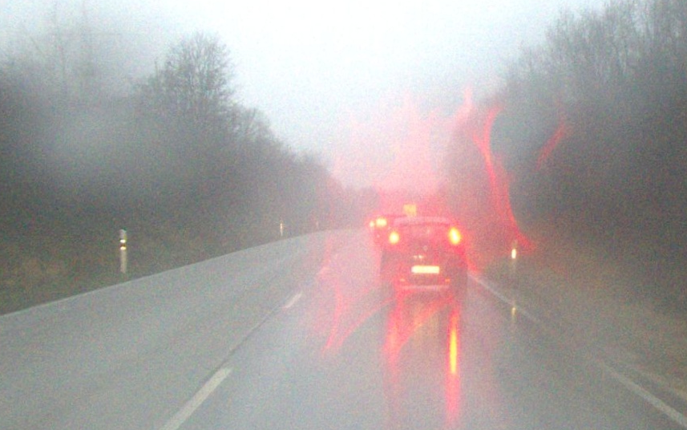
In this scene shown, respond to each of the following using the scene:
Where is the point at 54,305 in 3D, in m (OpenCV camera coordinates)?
(-4.73, 1.41, 21.57)

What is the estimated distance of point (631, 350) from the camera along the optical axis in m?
15.1

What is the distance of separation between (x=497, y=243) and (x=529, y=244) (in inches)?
29.9

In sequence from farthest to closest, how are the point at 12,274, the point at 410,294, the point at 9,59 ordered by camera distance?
the point at 9,59 → the point at 12,274 → the point at 410,294

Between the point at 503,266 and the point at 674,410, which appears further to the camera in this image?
the point at 503,266

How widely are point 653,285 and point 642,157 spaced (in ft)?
10.7

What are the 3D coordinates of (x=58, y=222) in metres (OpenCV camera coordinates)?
(-9.26, 0.24, 42.71)

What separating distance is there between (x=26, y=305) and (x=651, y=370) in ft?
37.7

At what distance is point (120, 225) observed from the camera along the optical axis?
30909 mm

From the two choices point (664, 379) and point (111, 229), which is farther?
point (111, 229)

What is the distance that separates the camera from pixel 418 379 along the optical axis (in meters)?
23.8

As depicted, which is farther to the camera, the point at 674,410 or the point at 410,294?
the point at 410,294

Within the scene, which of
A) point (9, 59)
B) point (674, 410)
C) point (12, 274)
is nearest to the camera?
point (674, 410)

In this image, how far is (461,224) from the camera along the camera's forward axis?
78.4 feet

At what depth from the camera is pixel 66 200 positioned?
4307 centimetres

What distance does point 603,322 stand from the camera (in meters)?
18.5

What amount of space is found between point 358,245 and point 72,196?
16957 mm

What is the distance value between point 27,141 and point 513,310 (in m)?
15.0

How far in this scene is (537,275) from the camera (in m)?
30.6

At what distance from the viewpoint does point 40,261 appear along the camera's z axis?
32.4 m

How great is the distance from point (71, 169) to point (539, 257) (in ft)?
58.3

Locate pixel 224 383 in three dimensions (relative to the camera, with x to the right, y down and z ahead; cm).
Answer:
(-107, 146, 1183)

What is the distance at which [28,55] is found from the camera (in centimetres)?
4098
